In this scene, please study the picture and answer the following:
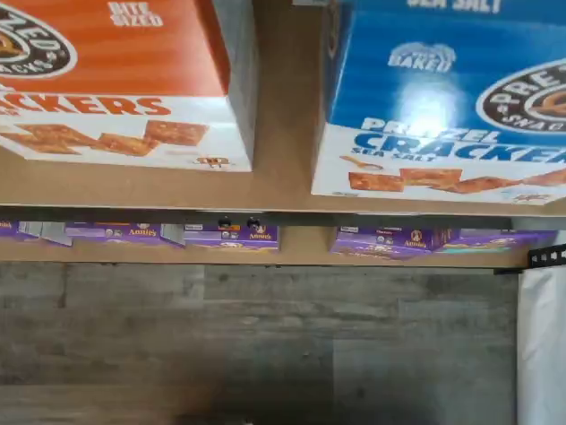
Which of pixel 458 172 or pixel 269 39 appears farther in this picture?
pixel 269 39

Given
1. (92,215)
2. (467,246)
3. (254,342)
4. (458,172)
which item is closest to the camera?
(458,172)

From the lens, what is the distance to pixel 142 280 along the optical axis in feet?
3.391

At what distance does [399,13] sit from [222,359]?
0.953 m

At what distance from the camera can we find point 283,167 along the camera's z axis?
0.331m

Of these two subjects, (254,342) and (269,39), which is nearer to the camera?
(269,39)

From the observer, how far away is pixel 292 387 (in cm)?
100.1

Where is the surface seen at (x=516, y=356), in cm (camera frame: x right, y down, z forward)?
(43.3, 26.7, 100.0)

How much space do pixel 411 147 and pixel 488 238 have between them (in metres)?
0.622

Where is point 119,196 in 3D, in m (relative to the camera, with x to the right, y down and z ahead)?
(-0.100, -0.009, 0.332)

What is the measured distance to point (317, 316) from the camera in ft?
3.340

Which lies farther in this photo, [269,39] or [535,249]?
[535,249]

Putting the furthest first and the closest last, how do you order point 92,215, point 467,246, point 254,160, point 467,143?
point 467,246 → point 92,215 → point 254,160 → point 467,143

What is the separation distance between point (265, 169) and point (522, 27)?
21.6 cm

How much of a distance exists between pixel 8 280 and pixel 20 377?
182mm

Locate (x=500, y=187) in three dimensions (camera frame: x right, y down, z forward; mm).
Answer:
(112, -13, 278)

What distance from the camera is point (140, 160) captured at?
313 mm

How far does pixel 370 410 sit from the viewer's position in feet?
3.258

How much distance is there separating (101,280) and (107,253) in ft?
0.281

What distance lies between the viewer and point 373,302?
1.020m

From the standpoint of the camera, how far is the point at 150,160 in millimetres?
311

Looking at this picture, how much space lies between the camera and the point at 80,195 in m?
0.332

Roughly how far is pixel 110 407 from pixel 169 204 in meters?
0.803
